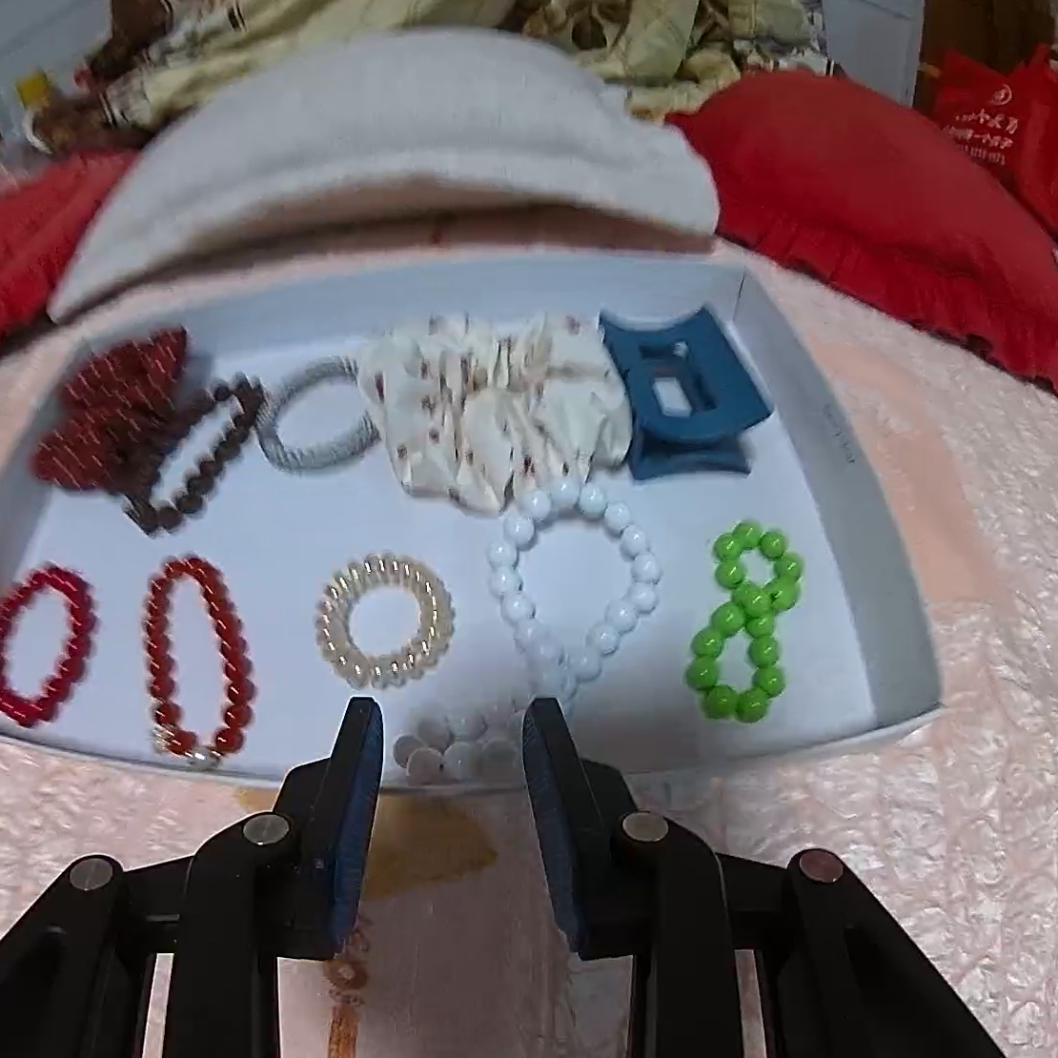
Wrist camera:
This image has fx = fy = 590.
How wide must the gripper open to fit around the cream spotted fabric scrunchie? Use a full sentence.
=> The breadth of the cream spotted fabric scrunchie is about 7.9 centimeters.
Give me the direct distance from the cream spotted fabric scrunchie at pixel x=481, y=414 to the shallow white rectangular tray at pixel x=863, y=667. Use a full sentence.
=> Measured point to point, the cream spotted fabric scrunchie at pixel x=481, y=414 and the shallow white rectangular tray at pixel x=863, y=667 are 14.8 centimeters apart.
